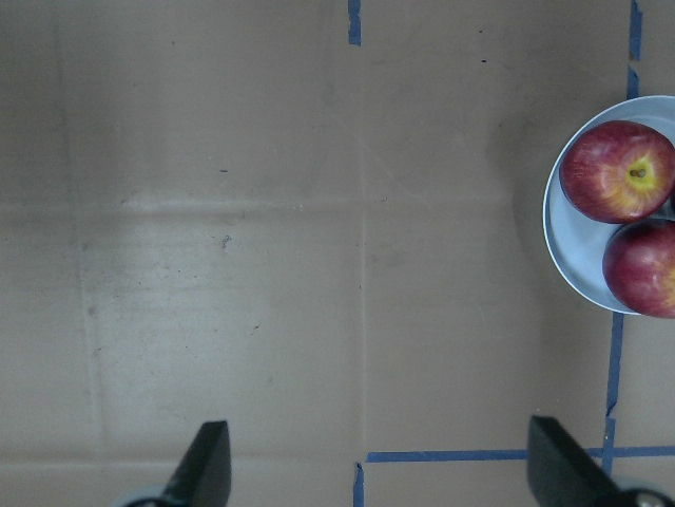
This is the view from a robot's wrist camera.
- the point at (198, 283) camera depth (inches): 17.2
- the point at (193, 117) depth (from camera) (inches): 16.3
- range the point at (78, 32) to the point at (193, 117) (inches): 4.5
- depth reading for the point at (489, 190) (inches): 16.8
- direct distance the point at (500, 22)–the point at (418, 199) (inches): 6.3
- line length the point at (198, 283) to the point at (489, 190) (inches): 10.6
